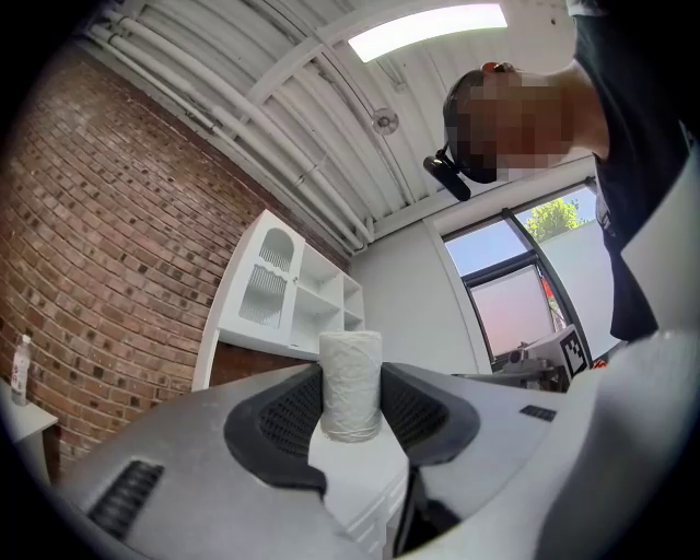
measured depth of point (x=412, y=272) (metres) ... 1.67
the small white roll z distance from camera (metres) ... 0.10
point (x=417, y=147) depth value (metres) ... 1.40
